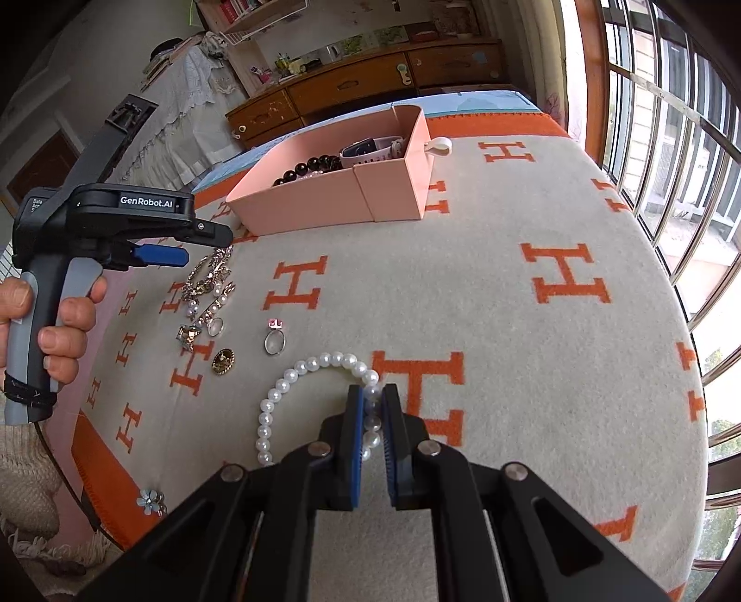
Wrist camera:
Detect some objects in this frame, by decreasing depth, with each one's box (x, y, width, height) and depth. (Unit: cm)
1. wooden drawer cabinet: [239, 119, 64, 31], 98.4 cm
2. wooden drawer cabinet: [226, 90, 73, 50], 94.0 cm
3. wooden drawer cabinet: [289, 53, 125, 61], 75.5 cm
4. black bead bracelet: [273, 155, 69, 31], 27.2 cm
5. silver ring: [207, 317, 17, 21], 19.9 cm
6. gold round brooch: [212, 349, 23, 26], 17.3 cm
7. pink storage box: [226, 105, 208, 130], 17.1 cm
8. silver ring: [264, 319, 22, 37], 17.1 cm

